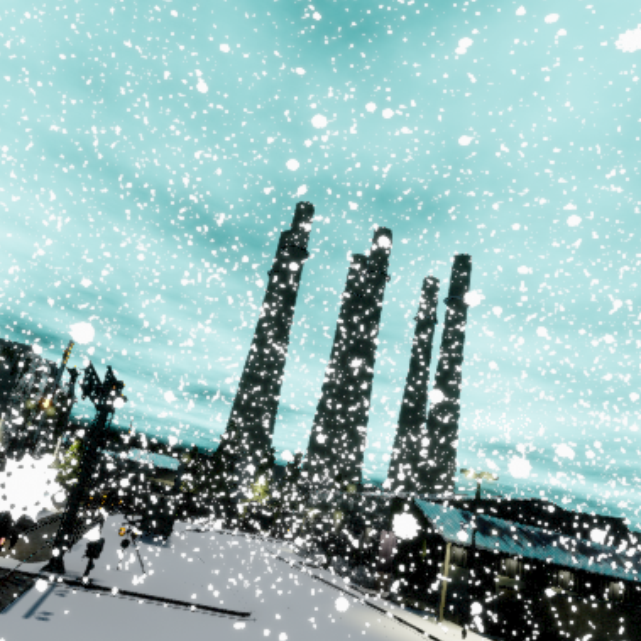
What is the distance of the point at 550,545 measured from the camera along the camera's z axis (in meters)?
43.0

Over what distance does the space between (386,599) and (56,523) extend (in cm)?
2739

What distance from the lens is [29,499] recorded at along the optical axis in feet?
4.20

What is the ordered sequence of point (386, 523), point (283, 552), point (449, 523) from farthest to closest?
point (283, 552), point (386, 523), point (449, 523)

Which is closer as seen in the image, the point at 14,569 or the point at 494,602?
the point at 14,569

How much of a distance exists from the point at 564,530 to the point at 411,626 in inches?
801

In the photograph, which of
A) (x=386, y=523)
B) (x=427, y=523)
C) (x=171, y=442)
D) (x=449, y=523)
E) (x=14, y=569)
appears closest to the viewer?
(x=171, y=442)

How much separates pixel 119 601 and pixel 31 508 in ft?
85.2

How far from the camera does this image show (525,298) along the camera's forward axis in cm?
1142

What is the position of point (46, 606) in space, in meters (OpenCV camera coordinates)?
(-10.31, 10.79, 19.41)

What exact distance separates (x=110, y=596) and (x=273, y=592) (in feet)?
47.0

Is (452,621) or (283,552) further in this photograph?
(283,552)

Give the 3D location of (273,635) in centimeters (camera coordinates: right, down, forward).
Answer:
(-216, 1395, 2342)

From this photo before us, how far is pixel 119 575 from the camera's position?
27.1m

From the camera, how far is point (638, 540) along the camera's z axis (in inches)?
2349

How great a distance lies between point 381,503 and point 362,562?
577 centimetres

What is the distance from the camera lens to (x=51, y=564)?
960 inches

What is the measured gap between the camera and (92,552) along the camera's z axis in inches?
960

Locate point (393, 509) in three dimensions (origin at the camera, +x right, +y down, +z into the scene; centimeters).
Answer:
(605, 1642, 4645)

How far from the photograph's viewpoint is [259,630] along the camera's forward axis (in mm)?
23759

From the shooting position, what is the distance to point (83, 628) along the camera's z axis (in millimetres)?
17860

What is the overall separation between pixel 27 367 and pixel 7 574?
4477 centimetres
